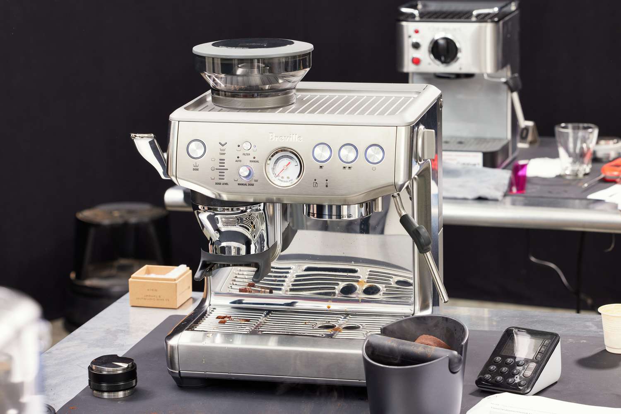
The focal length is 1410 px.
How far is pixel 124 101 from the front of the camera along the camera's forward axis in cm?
594

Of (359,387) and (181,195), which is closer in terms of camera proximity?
(359,387)

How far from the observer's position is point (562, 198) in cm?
379

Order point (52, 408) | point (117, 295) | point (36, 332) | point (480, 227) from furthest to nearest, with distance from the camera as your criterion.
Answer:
point (480, 227), point (117, 295), point (52, 408), point (36, 332)

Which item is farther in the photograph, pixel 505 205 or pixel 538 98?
pixel 538 98

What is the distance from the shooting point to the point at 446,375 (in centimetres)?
173

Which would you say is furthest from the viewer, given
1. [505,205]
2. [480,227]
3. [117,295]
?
[480,227]

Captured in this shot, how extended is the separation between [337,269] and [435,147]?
34 cm

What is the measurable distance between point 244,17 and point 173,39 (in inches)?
12.7

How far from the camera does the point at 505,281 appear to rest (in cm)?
620

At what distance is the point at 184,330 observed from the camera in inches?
82.6

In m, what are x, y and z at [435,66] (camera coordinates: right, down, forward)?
(0.36, -0.40, 4.04)

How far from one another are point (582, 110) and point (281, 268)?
377 cm

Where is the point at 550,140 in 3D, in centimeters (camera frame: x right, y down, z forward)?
(86, -24, 503)

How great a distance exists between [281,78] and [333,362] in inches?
16.4

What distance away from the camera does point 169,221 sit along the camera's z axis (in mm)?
6385

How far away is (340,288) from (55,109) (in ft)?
12.0

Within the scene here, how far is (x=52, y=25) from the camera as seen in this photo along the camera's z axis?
556 cm

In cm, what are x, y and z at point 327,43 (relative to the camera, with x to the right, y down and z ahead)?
(8, -72, 617)

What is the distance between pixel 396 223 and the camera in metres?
2.17

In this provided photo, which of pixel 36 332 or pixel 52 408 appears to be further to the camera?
pixel 52 408

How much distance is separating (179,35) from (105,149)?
576mm

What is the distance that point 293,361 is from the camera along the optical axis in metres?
2.00
